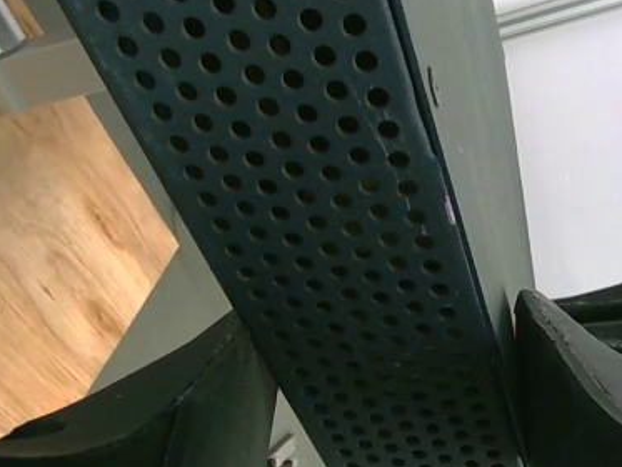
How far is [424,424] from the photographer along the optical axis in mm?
124

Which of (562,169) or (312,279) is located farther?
(562,169)

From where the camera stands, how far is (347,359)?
0.117m

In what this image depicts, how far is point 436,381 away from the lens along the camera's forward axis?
11.6cm

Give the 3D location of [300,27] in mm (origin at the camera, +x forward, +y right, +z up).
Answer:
(81, -1, 25)

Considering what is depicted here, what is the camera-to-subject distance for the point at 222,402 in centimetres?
10.6

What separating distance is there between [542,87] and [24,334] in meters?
0.753

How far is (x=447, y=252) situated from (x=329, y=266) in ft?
0.062

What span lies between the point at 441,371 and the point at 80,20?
0.259ft

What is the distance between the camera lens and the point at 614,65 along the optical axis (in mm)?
858

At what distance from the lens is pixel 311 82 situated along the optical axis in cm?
8.5

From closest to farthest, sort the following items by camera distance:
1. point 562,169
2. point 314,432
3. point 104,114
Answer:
point 314,432 → point 104,114 → point 562,169

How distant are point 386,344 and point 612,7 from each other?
0.917 m

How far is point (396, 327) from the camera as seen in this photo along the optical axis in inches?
4.32

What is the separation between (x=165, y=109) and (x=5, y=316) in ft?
1.134

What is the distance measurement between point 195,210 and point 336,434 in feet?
0.191

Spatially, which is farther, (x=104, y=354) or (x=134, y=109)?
(x=104, y=354)

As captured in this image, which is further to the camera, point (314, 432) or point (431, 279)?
point (314, 432)

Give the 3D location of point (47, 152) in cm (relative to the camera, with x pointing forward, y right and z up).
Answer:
(44.8, -17.1, 5.3)

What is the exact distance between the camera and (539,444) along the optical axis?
0.120 meters

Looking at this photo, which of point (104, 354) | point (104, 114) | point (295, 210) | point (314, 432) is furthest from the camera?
point (104, 114)

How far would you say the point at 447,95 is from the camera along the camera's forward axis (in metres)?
0.101

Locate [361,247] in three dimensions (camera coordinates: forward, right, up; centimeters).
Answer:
(10.2, 0.8, -0.2)
